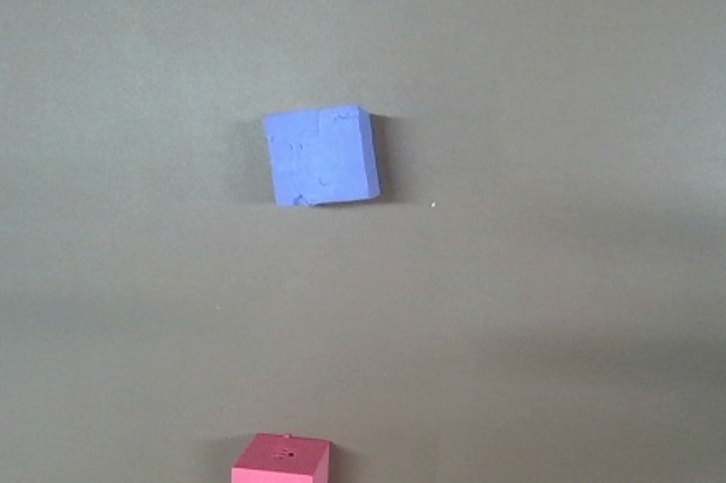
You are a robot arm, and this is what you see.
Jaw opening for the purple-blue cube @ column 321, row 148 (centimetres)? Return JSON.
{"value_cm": 6.5}
